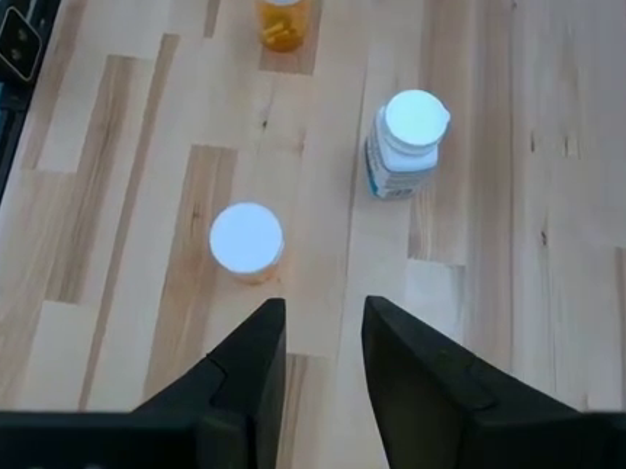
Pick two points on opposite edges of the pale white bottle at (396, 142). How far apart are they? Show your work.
Actual size ≈ 4.8 cm
Edge pixels: (369, 135), (438, 154)
Size in pixels = √((438 - 369)² + (154 - 135)²) = 72 px
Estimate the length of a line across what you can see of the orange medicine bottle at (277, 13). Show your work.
Actual size ≈ 4.0 cm
Edge pixels: (257, 13), (308, 13)
Size in pixels = 308 - 257 = 51 px
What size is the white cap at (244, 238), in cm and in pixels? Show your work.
Actual size ≈ 4.5 cm
Edge pixels: (209, 238), (282, 238)
Size in pixels = 282 - 209 = 73 px
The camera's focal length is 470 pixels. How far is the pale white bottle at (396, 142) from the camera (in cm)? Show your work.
Depth = focal length × actual size / size in pixels = 470 × 4.8 / 72 = 31.3 cm
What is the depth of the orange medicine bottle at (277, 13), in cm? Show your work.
Depth = focal length × actual size / size in pixels = 470 × 4.0 / 51 = 36.9 cm
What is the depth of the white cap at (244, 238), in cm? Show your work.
Depth = focal length × actual size / size in pixels = 470 × 4.5 / 73 = 29.0 cm
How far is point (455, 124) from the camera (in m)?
0.383
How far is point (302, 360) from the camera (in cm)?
33.8
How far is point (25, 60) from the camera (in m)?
0.377
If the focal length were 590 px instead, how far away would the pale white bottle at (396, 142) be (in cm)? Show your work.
Depth = focal length × actual size / size in pixels = 590 × 4.8 / 72 = 39.3 cm
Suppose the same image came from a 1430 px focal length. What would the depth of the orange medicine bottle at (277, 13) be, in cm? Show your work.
Depth = focal length × actual size / size in pixels = 1430 × 4.0 / 51 = 112.2 cm
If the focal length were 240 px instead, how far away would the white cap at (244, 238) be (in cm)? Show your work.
Depth = focal length × actual size / size in pixels = 240 × 4.5 / 73 = 14.8 cm
